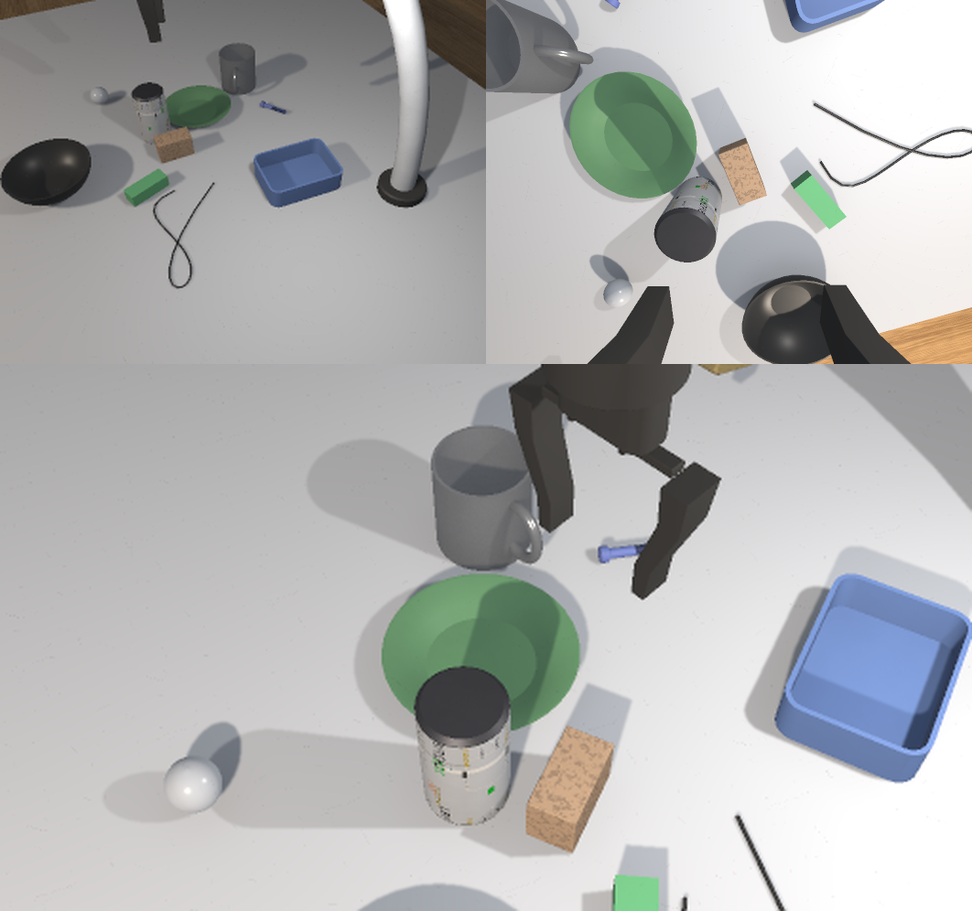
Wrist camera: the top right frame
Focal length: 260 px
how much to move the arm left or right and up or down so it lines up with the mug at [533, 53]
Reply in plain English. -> It needs 20.4 cm left and 12.1 cm up.
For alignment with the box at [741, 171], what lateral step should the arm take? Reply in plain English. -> Looks like 0.4 cm left.
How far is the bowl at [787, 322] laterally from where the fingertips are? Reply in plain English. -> 7.7 cm right.
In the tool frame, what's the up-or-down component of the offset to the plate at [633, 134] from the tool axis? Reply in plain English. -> Moving 3.3 cm up aligns it.
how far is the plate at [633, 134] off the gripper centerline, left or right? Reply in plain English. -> Roughly 15.1 cm left.
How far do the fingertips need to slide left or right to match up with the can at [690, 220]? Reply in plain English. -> From here, 5.6 cm left.
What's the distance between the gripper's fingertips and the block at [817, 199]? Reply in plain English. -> 28.2 cm in a straight line.
